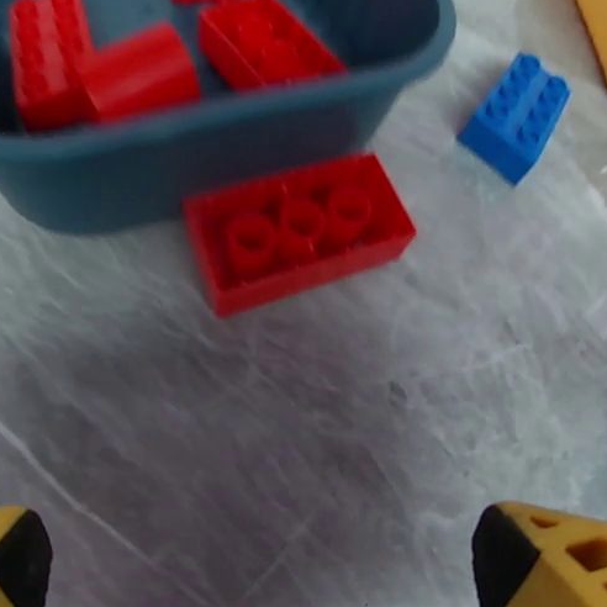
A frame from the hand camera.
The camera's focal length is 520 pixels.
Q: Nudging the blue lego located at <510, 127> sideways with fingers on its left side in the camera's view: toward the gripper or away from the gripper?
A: Away from the gripper.
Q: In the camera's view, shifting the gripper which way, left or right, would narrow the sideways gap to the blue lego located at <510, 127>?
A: Right.
